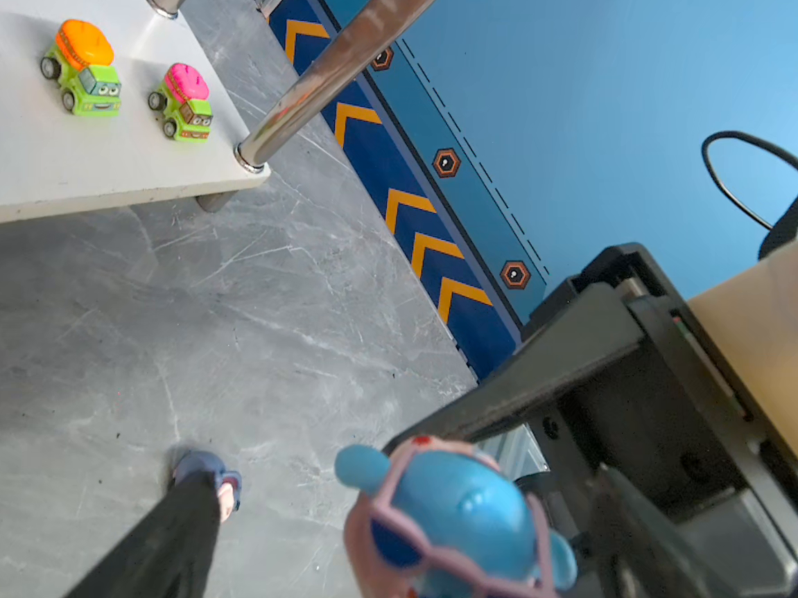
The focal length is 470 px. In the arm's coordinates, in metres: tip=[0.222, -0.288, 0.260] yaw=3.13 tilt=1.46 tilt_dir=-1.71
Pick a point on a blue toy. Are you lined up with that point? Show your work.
Blue toy: at (432, 537)
Where the gripper would land if lowered straight down: (408, 493)
Error right in the picture ≈ -0.003 m
Error up in the picture ≈ -0.011 m
Picture right, in the arm's axes = (cos(yaw), sin(yaw)) = (cos(3.13), sin(3.13)) = (-1.000, 0.012)
Picture up, in the arm's axes = (-sin(yaw), cos(yaw)) = (-0.012, -1.000)
Move = error right · picture right + error up · picture up = -0.003 · (-1.000, 0.012) + (-0.011) · (-0.012, -1.000) = (0.003, 0.011) m
Goal = tip + move = (0.222, -0.288) + (0.003, 0.011) = (0.225, -0.277) m
Distance to move = √(0.003² + 0.011²) = 0.011 m
Lined up (within 0.02 m)? 0.011 < 0.02, so yes
